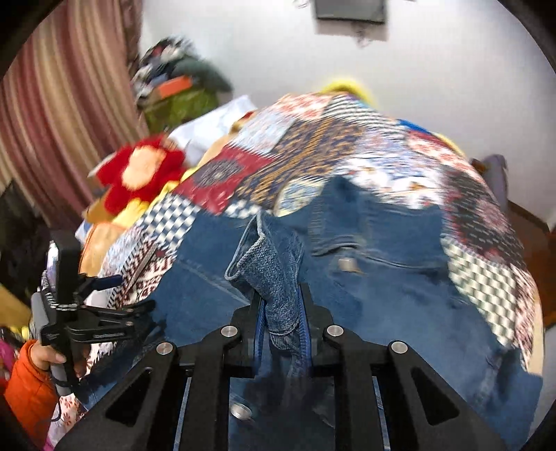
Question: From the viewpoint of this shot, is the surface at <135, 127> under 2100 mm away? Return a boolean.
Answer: true

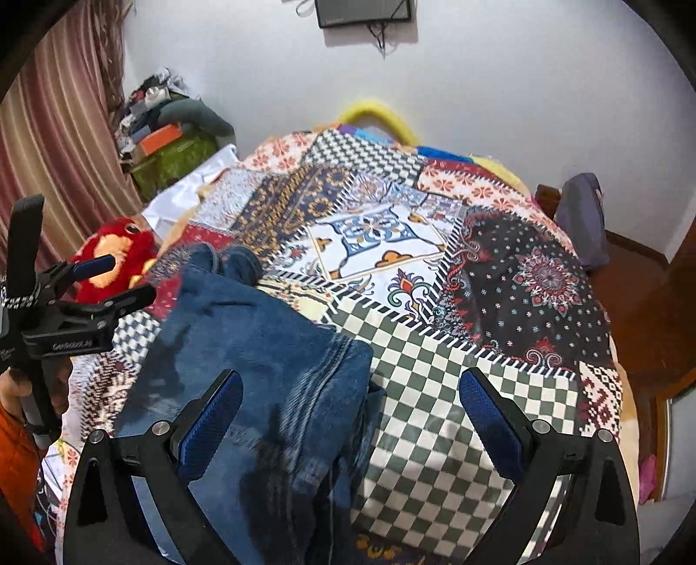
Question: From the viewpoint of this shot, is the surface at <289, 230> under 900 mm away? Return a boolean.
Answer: true

